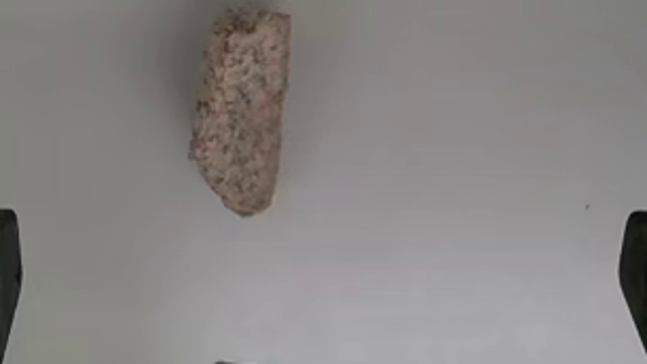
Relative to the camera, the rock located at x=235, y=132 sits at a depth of 244 millimeters.
